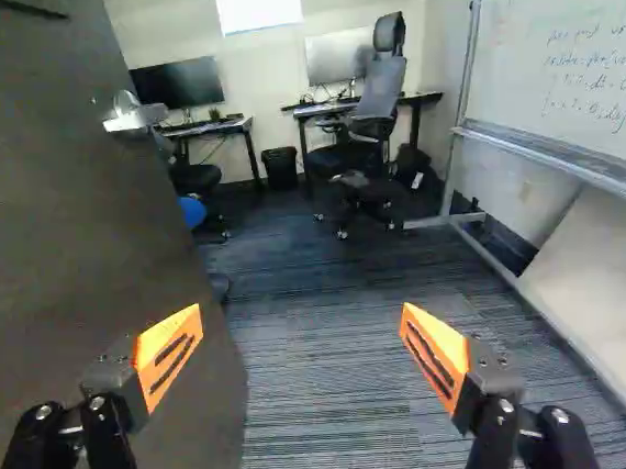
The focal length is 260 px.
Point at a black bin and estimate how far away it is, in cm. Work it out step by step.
Position in the image: (279, 167)
Opposite edges: (266, 169), (296, 168)
Apparent size = √((296 − 266)² + (169 − 168)²) = 30 px
True size ≈ 31.4 cm
Distance = focal length × true size ÷ apparent size = 260 × 31.4 ÷ 30 = 272.1 cm
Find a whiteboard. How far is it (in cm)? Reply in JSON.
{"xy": [583, 70], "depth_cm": 76.0}
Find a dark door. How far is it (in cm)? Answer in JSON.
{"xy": [68, 261], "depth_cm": 31.8}
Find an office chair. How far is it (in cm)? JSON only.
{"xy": [373, 86], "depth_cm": 168.0}
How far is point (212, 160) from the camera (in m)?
2.959
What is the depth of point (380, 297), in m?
1.366
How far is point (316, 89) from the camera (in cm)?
254.9
